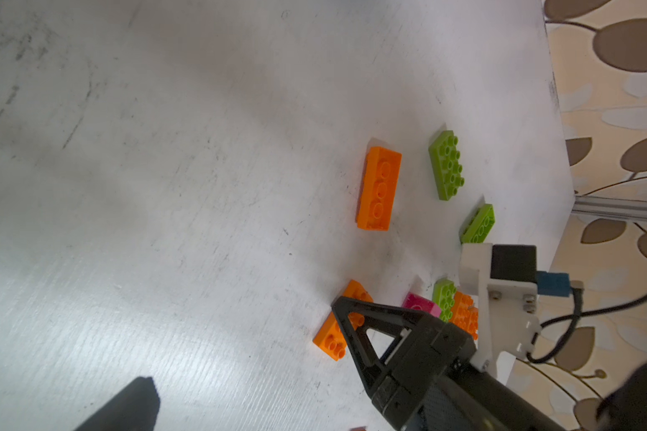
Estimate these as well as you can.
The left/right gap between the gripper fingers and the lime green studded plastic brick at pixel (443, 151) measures 15.1 centimeters to the right.
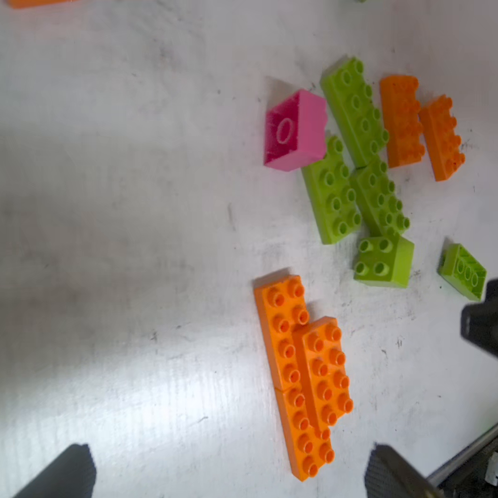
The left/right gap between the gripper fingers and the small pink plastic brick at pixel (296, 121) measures 3.7 centimeters to the right.
